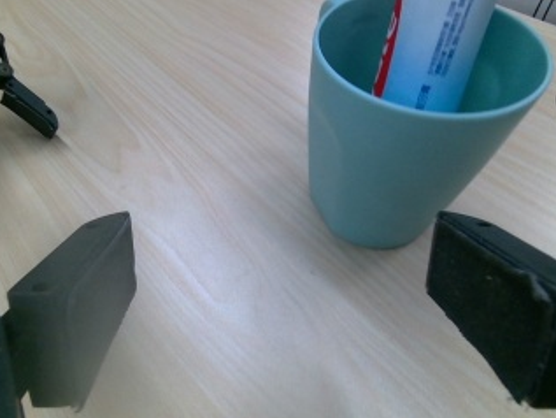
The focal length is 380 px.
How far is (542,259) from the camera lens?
0.077 metres

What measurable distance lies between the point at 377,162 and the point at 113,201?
160 mm

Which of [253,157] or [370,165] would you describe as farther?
[253,157]

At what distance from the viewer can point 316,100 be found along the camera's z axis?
0.528ft

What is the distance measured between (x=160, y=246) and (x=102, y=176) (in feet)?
0.230

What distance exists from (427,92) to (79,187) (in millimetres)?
204

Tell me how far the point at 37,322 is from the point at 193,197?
172mm

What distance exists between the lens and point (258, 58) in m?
0.317

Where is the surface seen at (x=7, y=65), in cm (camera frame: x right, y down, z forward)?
(-17.5, -9.3, 23.2)

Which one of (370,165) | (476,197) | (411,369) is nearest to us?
(370,165)

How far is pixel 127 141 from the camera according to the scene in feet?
0.849

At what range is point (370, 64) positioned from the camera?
0.662 ft

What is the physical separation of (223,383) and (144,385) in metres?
0.036

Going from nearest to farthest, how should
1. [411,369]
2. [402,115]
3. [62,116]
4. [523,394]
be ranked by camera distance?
[523,394]
[402,115]
[411,369]
[62,116]

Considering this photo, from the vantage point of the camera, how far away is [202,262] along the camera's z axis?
0.206 meters

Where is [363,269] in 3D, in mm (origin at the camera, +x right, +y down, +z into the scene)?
(45, 32, 207)

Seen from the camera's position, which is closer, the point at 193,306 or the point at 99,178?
the point at 193,306

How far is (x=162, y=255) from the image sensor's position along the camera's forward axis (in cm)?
20.7

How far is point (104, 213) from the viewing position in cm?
22.3

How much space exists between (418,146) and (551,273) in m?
0.075

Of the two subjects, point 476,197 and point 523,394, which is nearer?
point 523,394

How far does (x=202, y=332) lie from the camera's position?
0.603ft

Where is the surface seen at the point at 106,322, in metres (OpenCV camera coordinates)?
(-0.036, 0.024, 0.078)
